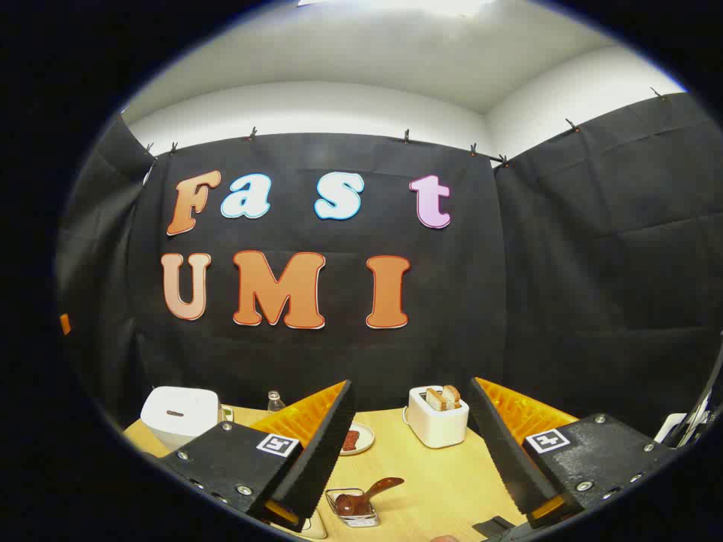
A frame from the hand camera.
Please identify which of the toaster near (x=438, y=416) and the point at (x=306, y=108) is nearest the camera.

Looks like the toaster near (x=438, y=416).

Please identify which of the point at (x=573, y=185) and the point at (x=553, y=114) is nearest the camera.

Looks like the point at (x=573, y=185).

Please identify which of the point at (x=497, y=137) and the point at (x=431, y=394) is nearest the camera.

Looks like the point at (x=431, y=394).

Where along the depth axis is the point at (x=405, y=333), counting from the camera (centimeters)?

Close to 92.2 centimetres.

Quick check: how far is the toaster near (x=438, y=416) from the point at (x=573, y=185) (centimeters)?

It comes to 105.6 centimetres.

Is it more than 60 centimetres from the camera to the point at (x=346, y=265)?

Yes

